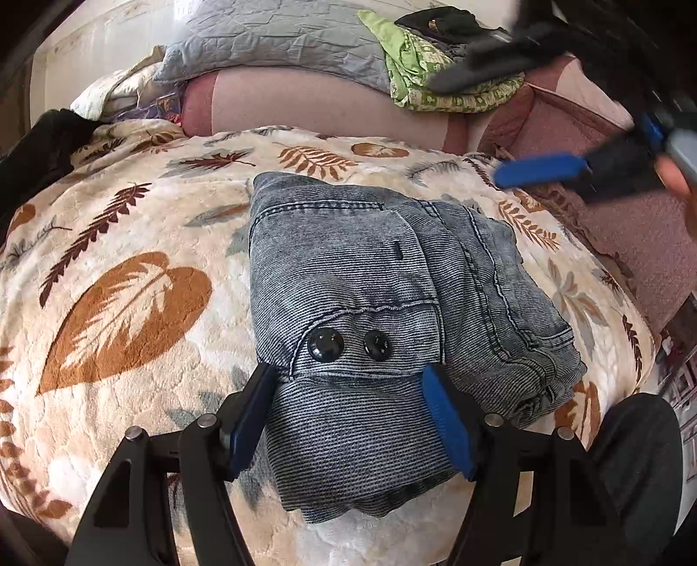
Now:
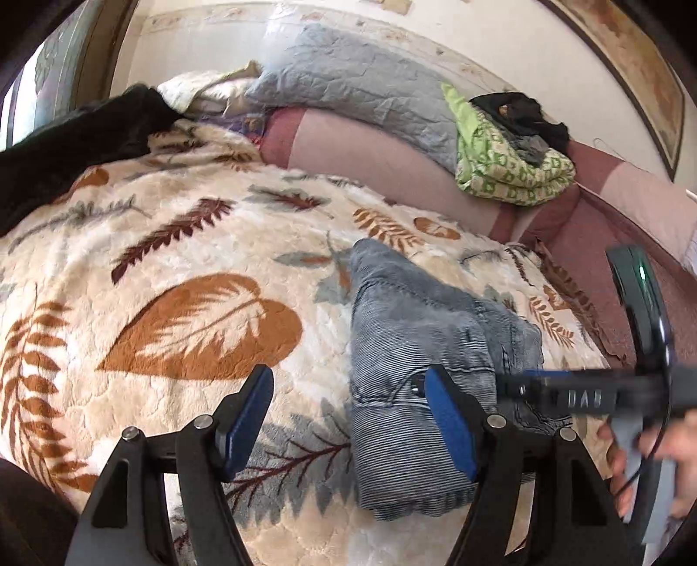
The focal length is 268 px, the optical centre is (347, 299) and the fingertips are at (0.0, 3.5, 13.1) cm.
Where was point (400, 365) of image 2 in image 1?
[295, 320]
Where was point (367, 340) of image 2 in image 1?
[256, 294]
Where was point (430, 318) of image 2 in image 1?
[339, 236]
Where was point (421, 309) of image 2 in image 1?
[328, 225]
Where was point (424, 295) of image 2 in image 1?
[333, 203]
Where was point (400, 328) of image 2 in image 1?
[293, 266]
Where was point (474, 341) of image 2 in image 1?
[407, 257]
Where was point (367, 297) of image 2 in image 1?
[254, 237]
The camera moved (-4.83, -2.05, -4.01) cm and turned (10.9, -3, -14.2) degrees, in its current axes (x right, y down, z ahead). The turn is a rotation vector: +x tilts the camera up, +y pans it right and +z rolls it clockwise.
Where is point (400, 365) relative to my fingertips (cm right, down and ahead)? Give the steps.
Match in image 1: (295, 320)
Lens distortion: small
Corrected for the turn = (295, 320) rotated by (-10.9, 3, 14.2) degrees = (298, 360)
Shift in x = 298 − 400 = -102 px
Pixels from centre = 298 − 347 = -49 px
Depth = (focal length × move right − pixels from centre × move ahead) ÷ shift = (268 × (-4.83) − (-49) × (-4.01)) ÷ (-102) = (-1294.44 − 196.49) ÷ (-102) = -1490.93 ÷ (-102) = 14.6 cm
Right of the camera ≈ 3.0 cm
Down from the camera ≈ 3.8 cm
From the fingertips = (right, down, depth) − fingertips = (3.0, 3.8, 14.6) − (0.0, 3.5, 13.1) = (3.0, 0.3, 1.5) cm
Between the fingers? maybe
